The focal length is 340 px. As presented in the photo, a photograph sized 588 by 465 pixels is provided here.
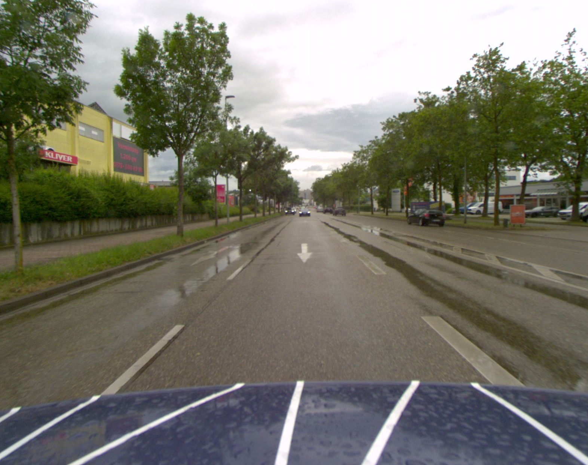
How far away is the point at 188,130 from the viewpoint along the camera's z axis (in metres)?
15.4

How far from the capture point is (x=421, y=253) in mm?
11304

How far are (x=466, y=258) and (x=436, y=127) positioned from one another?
15.9 metres

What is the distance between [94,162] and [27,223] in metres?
24.1

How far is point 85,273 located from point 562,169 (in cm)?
3123

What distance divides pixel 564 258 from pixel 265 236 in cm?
1369

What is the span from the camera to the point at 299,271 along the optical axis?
8.96 m

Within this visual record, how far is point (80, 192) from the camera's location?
1679 cm

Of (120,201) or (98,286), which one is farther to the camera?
(120,201)

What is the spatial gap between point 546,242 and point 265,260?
41.6 feet

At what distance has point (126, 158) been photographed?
4139 cm

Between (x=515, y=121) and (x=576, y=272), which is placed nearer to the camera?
(x=576, y=272)

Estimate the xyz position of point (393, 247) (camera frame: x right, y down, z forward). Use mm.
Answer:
(3797, 553, 12961)

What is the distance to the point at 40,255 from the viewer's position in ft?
40.1

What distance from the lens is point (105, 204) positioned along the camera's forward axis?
19.2 m

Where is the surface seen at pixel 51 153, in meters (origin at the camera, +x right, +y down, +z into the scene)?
(-17.60, -5.77, 24.79)

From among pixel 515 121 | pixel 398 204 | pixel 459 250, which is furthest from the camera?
pixel 398 204

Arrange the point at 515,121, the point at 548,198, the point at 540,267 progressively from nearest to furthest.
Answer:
the point at 540,267 < the point at 515,121 < the point at 548,198

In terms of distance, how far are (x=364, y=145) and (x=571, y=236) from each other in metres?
45.3

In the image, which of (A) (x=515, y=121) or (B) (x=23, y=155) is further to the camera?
(A) (x=515, y=121)

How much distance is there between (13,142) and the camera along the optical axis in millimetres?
6869

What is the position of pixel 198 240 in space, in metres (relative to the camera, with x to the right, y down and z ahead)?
(-4.64, 0.34, 16.68)

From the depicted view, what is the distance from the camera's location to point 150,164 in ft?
154
